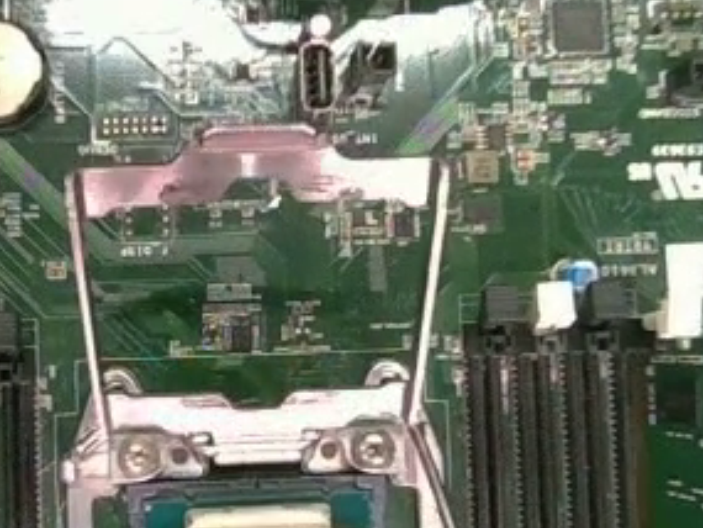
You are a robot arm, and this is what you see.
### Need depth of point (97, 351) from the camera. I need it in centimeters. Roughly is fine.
19

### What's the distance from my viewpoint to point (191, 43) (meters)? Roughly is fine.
0.20

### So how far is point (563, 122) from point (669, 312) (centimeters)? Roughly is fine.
5

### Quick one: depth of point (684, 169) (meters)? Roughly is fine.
0.22

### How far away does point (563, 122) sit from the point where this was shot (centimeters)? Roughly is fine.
21

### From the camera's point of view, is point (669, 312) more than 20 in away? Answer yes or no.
no

